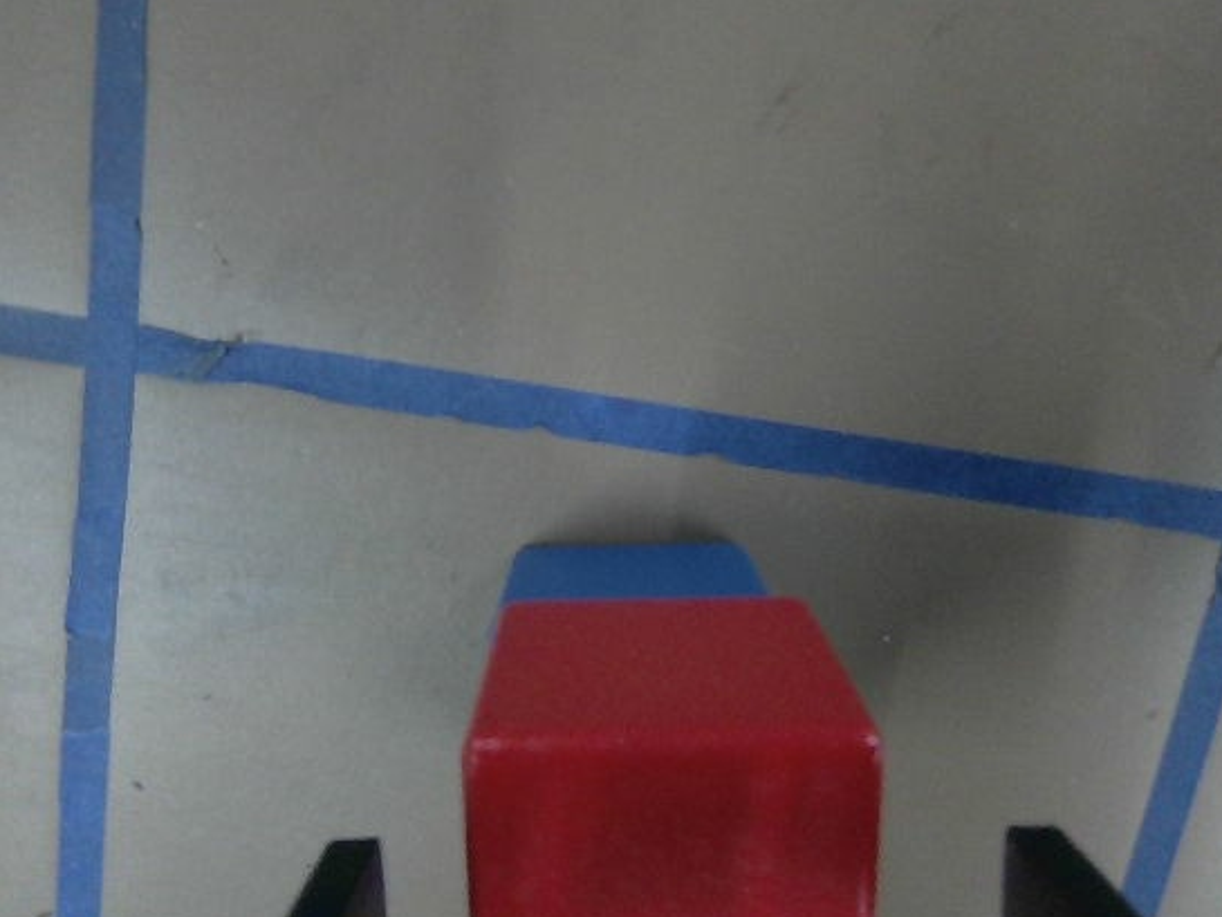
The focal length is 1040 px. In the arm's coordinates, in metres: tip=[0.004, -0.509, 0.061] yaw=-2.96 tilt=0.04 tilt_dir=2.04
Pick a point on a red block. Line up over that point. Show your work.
Red block: pixel (673, 756)
Where the gripper would land: (686, 857)
Error right in the picture: about -0.004 m
Error up in the picture: about 0.030 m
Picture right, in the arm's axes = (cos(yaw), sin(yaw)) = (cos(-2.96), sin(-2.96)) = (-0.984, -0.181)
Picture up, in the arm's axes = (-sin(yaw), cos(yaw)) = (0.181, -0.984)
Move = error right * picture right + error up * picture up = -0.004 * (-0.984, -0.181) + 0.030 * (0.181, -0.984) = (0.009, -0.029) m
Goal = tip + move = (0.004, -0.509) + (0.009, -0.029) = (0.013, -0.538) m
Distance to move = sqrt(0.009^2 + (-0.029)^2) = 0.030 m
Lined up to begin with (within 0.02 m)? 0.030 >= 0.02, so no
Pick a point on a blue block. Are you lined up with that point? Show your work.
Blue block: pixel (682, 570)
Where the gripper would land: (686, 857)
Error right in the picture: about 0.003 m
Error up in the picture: about 0.035 m
Picture right, in the arm's axes = (cos(yaw), sin(yaw)) = (cos(-2.96), sin(-2.96)) = (-0.984, -0.181)
Picture up, in the arm's axes = (-sin(yaw), cos(yaw)) = (0.181, -0.984)
Move = error right * picture right + error up * picture up = 0.003 * (-0.984, -0.181) + 0.035 * (0.181, -0.984) = (0.003, -0.035) m
Goal = tip + move = (0.004, -0.509) + (0.003, -0.035) = (0.007, -0.544) m
Distance to move = sqrt(0.003^2 + (-0.035)^2) = 0.035 m
Lined up (within 0.02 m)? 0.035 >= 0.02, so no
